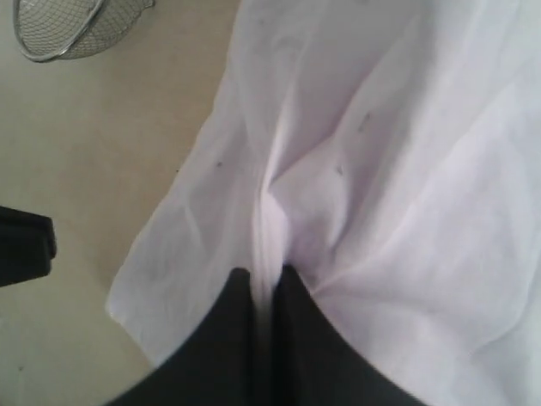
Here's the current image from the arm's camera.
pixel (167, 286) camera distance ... 32.4 centimeters
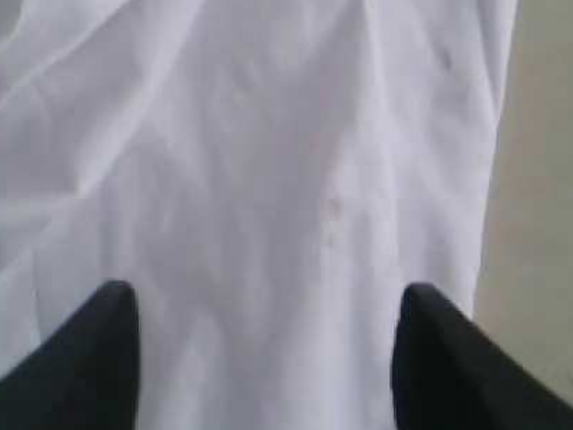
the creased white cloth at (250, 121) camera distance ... 19.0 centimeters
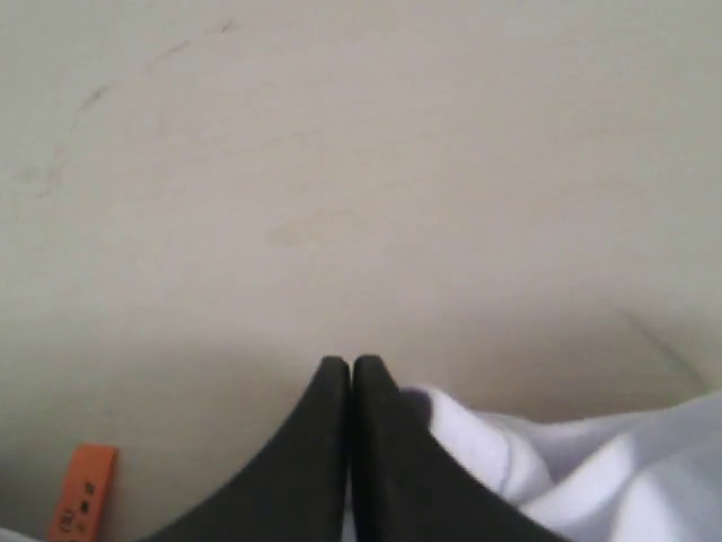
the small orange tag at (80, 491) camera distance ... 14.9 centimeters
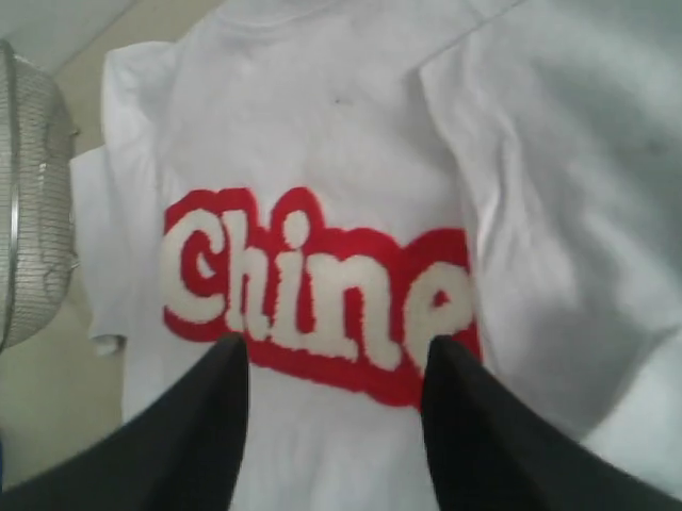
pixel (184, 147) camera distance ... 30.9 centimeters
